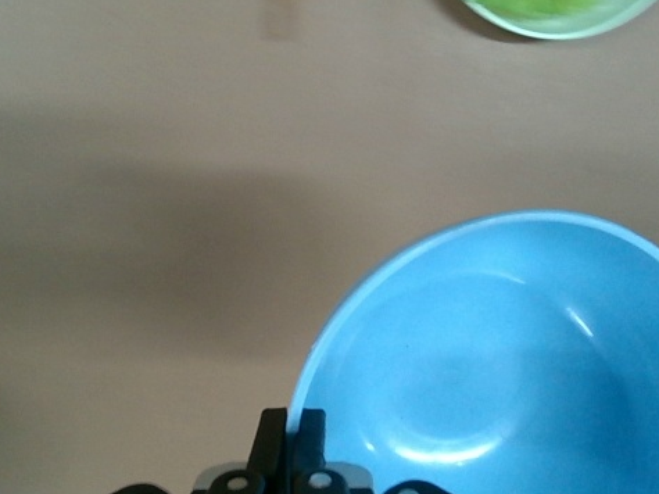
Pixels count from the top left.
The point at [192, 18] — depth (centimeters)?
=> Approximately 34.2 cm
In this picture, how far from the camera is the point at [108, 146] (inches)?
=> Approximately 14.1 in
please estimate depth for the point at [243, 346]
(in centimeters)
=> Approximately 41.6 cm
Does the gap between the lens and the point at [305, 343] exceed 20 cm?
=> Yes
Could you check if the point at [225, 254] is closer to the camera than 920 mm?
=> Yes
